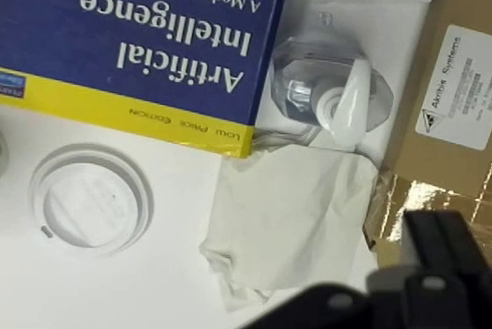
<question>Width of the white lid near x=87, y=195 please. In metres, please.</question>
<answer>about 0.086 m</answer>
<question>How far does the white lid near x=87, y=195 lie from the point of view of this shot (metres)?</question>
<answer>about 0.497 m</answer>
